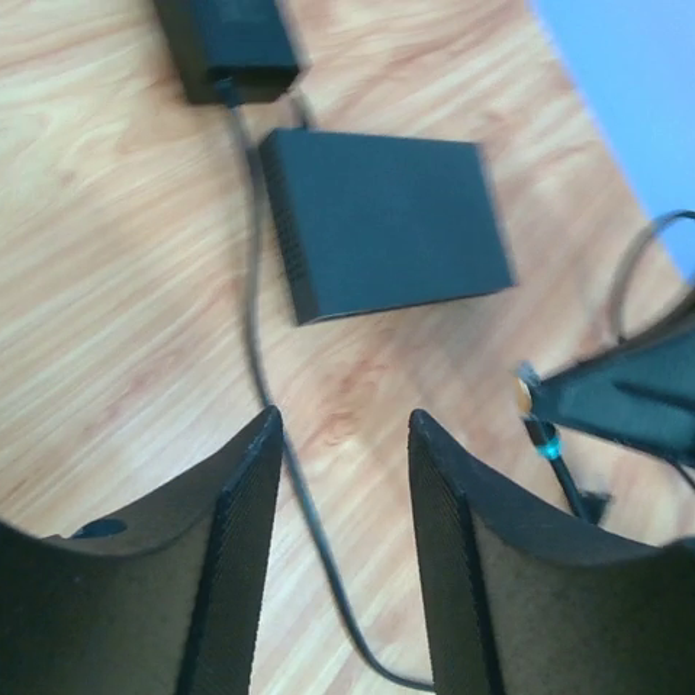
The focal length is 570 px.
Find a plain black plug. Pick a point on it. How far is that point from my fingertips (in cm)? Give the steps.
Where the fingertips would meet: pixel (343, 430), depth ≈ 14.9 cm
Plain black plug: pixel (219, 39), depth ≈ 26.2 cm
Ahead = object depth - fingertip depth = 26.2 - 14.9 = 11.3 cm
Right of the fingertips ≈ -5.9 cm
Down from the fingertips ≈ -16.6 cm
Total distance = sqrt(ahead^2 + right^2 + down^2) = sqrt(11.3^2 + (-5.9)^2 + (-16.6)^2) = 20.9 cm
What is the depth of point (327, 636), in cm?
27.5
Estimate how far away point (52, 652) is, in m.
0.044
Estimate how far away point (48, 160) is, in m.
0.244
